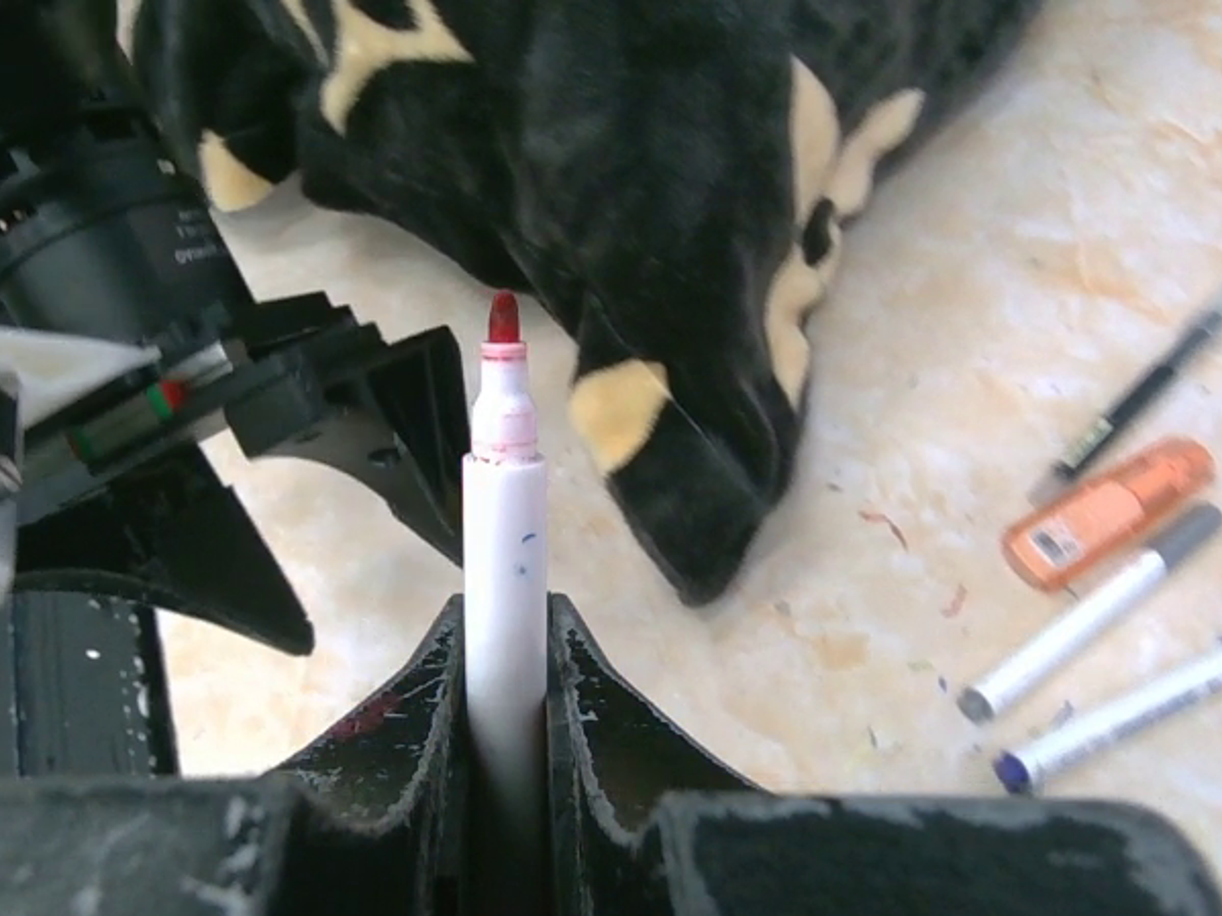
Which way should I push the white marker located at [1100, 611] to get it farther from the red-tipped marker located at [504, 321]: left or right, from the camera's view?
right
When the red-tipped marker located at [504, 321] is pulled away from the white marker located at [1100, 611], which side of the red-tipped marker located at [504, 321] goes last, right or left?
right
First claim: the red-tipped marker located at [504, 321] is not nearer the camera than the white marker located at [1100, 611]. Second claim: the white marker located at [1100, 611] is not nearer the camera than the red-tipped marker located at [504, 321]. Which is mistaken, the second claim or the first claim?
the first claim
